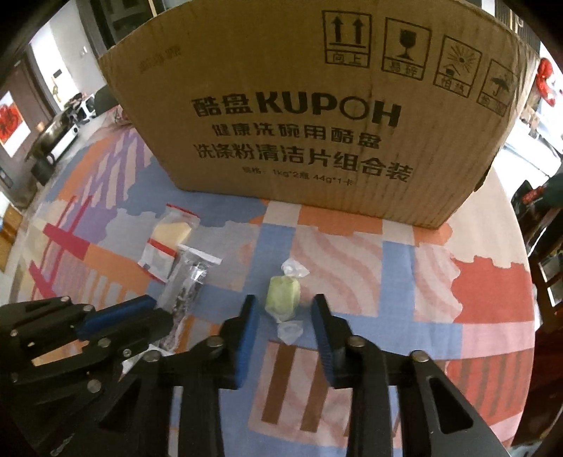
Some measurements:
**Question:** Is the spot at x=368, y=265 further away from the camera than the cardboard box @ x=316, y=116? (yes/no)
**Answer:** yes

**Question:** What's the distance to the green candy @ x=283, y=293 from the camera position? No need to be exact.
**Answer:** ~12 centimeters

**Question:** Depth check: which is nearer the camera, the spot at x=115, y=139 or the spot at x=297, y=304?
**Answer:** the spot at x=297, y=304

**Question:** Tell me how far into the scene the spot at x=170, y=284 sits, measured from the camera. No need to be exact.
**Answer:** ~12 centimeters

